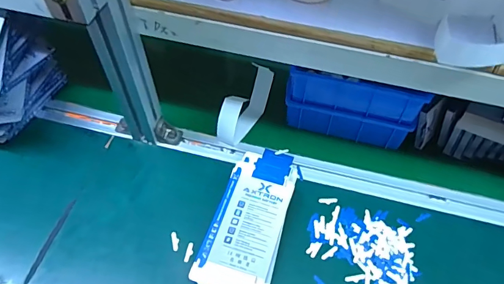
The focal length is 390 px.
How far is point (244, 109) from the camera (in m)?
0.604
